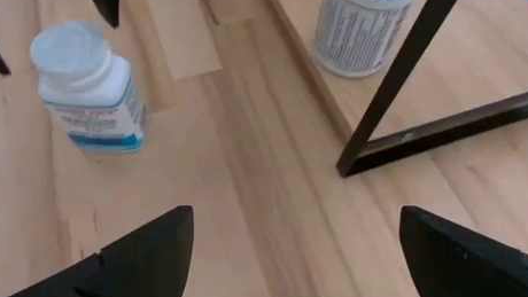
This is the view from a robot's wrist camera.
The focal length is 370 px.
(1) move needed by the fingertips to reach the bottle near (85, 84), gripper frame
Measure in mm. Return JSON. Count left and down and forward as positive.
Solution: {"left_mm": 109, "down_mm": -21, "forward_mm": 106}
